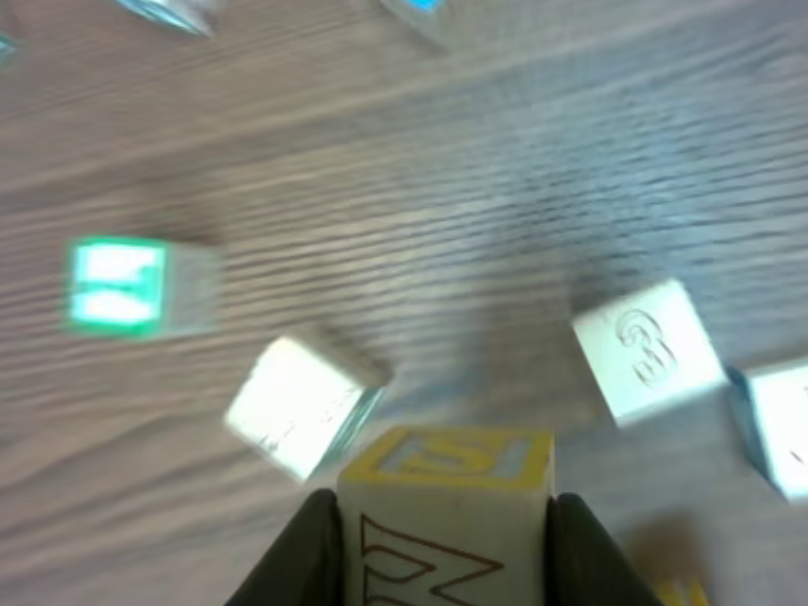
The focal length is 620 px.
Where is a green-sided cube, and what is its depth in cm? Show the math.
Position in the image: (144, 281)
Endpoints: (139, 338), (147, 239)
Apparent size = √((147 − 139)² + (338 − 239)²) = 99 px
Actual size ≈ 3.0 cm
Depth = focal length × actual size ÷ apparent size = 620 × 3.0 ÷ 99 = 18.8 cm
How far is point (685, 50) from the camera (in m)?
0.186
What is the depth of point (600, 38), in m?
0.191
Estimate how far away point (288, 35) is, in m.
0.210
